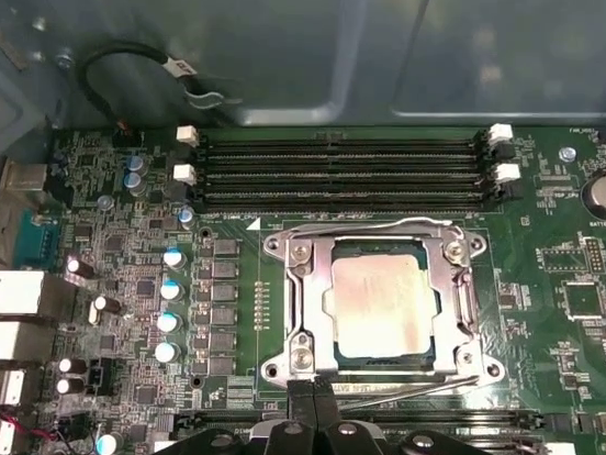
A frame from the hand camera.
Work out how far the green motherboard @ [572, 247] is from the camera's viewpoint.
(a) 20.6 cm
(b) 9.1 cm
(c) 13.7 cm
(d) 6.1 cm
(a) 20.6 cm
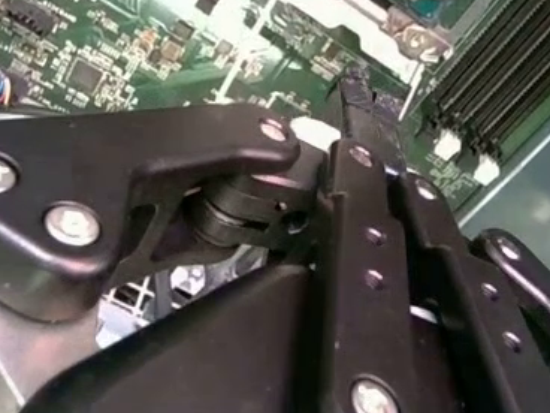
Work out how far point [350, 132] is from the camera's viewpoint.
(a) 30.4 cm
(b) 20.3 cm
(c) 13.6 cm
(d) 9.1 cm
(c) 13.6 cm
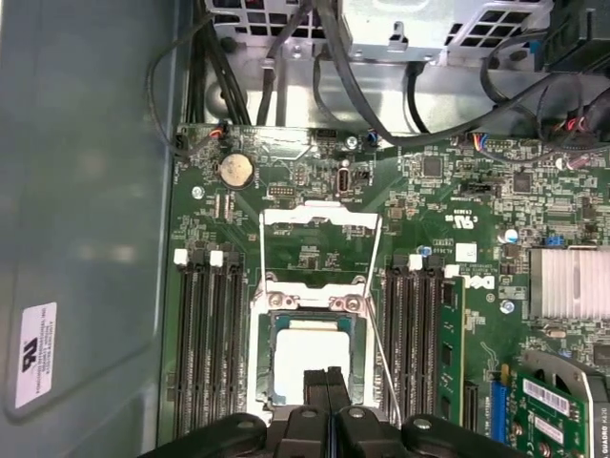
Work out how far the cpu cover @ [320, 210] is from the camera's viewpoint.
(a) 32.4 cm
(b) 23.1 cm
(b) 23.1 cm
